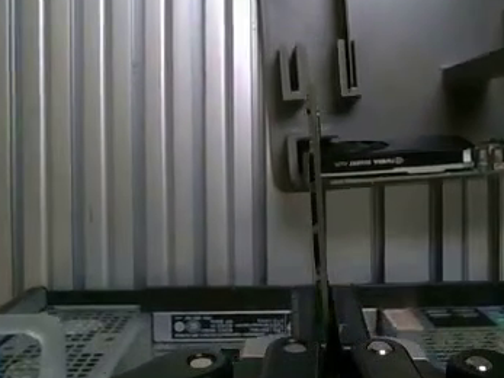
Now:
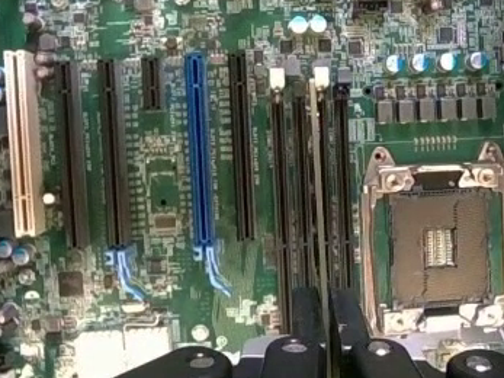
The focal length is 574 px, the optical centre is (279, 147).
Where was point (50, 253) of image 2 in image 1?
out of view
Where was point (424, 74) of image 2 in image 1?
out of view
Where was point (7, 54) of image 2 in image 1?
out of view
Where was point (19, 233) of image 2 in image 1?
out of view
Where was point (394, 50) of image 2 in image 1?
out of view
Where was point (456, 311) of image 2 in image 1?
out of view
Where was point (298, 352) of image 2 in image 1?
on the gripper
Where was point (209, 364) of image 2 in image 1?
on the gripper
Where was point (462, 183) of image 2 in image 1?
out of view
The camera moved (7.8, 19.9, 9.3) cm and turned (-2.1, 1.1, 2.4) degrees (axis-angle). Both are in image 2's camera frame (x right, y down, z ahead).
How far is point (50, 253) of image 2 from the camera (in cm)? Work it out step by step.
In image 1: out of view, so can't triangulate
Estimated depth: about 27.9 cm
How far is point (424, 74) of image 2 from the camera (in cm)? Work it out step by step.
In image 1: out of view, so can't triangulate
Estimated depth: about 28.4 cm
